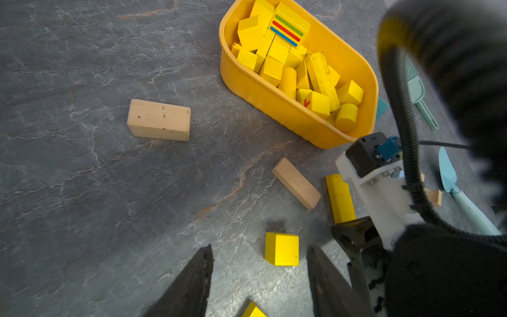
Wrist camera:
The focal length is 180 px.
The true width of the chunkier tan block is 3.9 centimetres.
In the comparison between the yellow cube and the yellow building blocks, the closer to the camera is the yellow cube.
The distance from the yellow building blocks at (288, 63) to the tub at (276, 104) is 10.6 centimetres.
